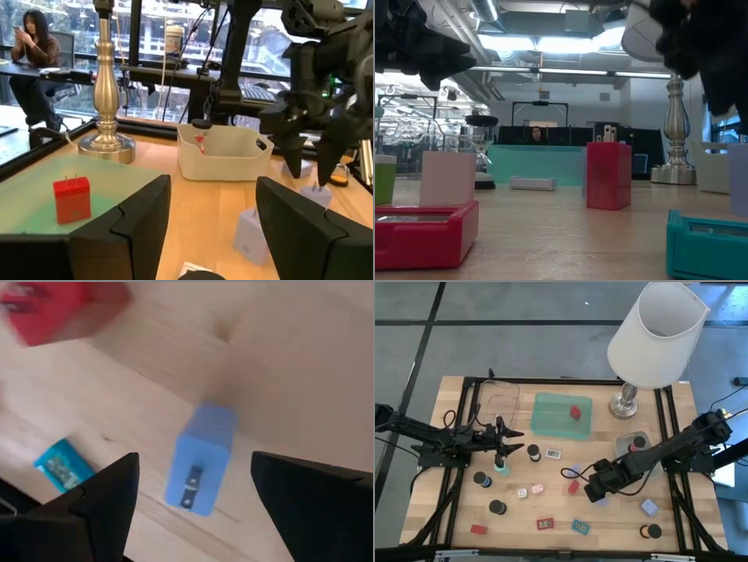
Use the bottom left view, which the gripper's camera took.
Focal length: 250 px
Depth estimate for the worktop at pixel <300, 367>, please.
1) 28.6 centimetres
2) 54.4 centimetres
3) 15.0 centimetres
4) 7.9 centimetres

3) 15.0 centimetres

Depth estimate for the spot at pixel <70, 401>, please.
1) 34.9 centimetres
2) 19.9 centimetres
3) 61.2 centimetres

2) 19.9 centimetres

Depth estimate for the red block at pixel <55, 310>, please.
1) 35.4 centimetres
2) 20.0 centimetres
3) 11.3 centimetres
4) 62.5 centimetres

3) 11.3 centimetres

Depth estimate for the blue block at pixel <198, 468>, please.
1) 12.7 centimetres
2) 3.1 centimetres
3) 6.3 centimetres
4) 1.6 centimetres

1) 12.7 centimetres

Depth estimate for the teal rectangle at pixel <63, 465>, please.
1) 21.2 centimetres
2) 34.9 centimetres

1) 21.2 centimetres

